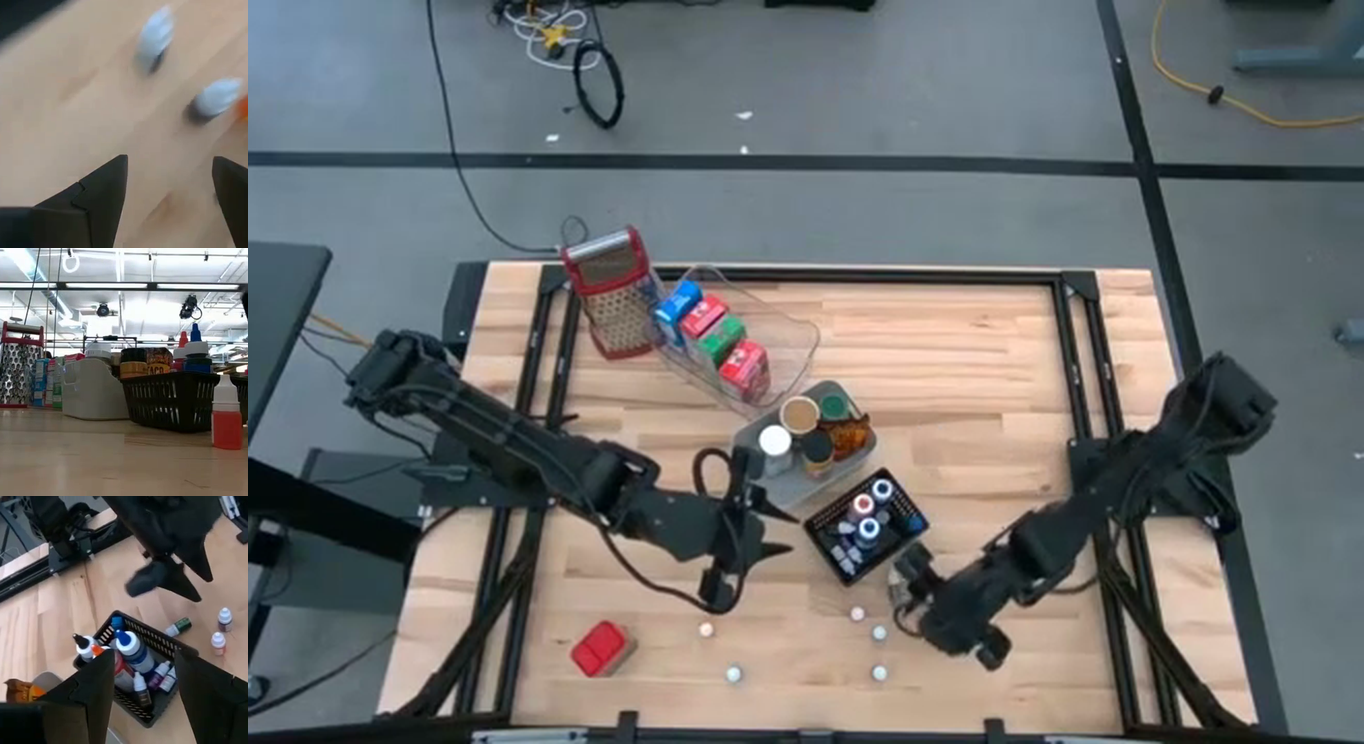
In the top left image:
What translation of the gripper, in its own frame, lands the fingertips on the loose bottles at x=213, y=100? 2.2 cm to the right, 2.6 cm up and 2.3 cm forward
